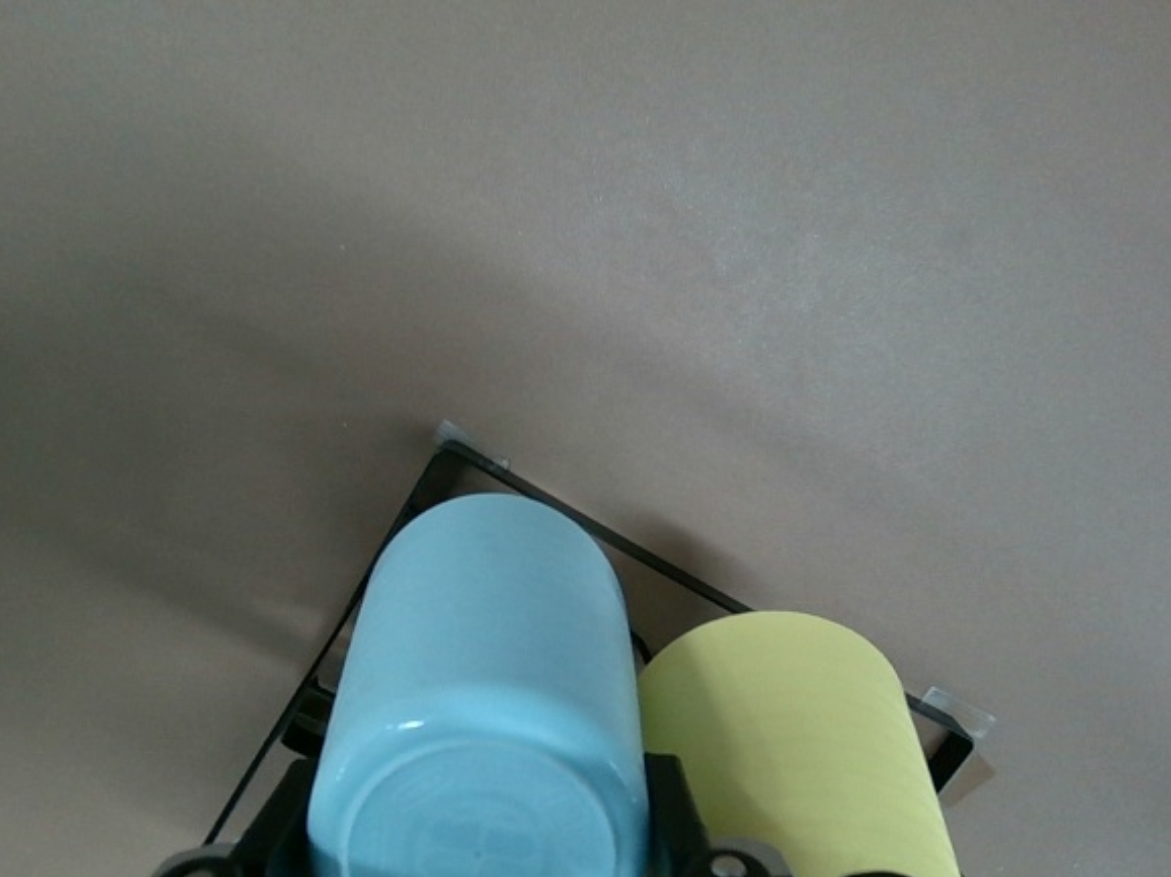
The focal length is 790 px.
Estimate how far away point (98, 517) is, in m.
0.278
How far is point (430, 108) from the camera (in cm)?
24.2
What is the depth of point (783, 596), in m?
0.287
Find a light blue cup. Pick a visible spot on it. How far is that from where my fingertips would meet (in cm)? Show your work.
Where the fingertips would meet: pixel (487, 791), depth: about 16.4 cm
Light blue cup: pixel (479, 821), depth: about 12.6 cm
Forward = object depth - fingertip depth = 12.6 - 16.4 = -3.8 cm
Right of the fingertips: about 0.1 cm
Down from the fingertips: about -1.0 cm
Total distance = sqrt(forward^2 + right^2 + down^2) = sqrt((-3.8)^2 + 0.1^2 + (-1.0)^2) = 3.9 cm
